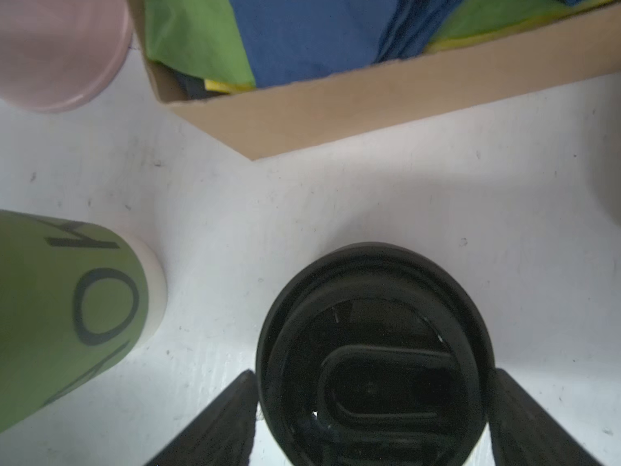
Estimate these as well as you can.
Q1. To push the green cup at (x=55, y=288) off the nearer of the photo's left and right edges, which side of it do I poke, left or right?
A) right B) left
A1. A

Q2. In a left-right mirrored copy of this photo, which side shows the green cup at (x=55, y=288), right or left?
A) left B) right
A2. B

